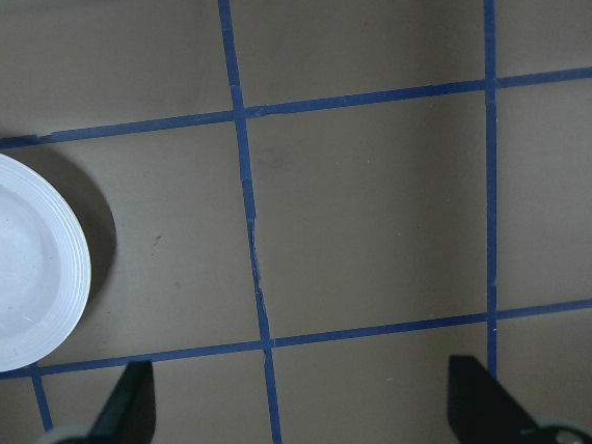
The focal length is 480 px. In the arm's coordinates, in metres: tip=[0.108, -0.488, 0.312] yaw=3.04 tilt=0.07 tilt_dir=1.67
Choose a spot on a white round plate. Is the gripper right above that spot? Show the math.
White round plate: at (8, 265)
Spot straight below the gripper: (270, 203)
Offset right in the image ≈ -0.259 m
Offset up in the image ≈ -0.056 m
Image right, in the arm's axes = (cos(yaw), sin(yaw)) = (cos(3.04), sin(3.04)) = (-0.995, 0.101)
Image up, in the arm's axes = (-sin(yaw), cos(yaw)) = (-0.101, -0.995)
Move = offset right × image right + offset up × image up = -0.259 × (-0.995, 0.101) + (-0.056) × (-0.101, -0.995) = (0.263, 0.030) m
Goal = tip + move = (0.108, -0.488) + (0.263, 0.030) = (0.371, -0.458) m
Distance to move = √(0.263² + 0.030²) = 0.265 m
Lined up (within 0.02 m)? 0.265 ≥ 0.02, so no
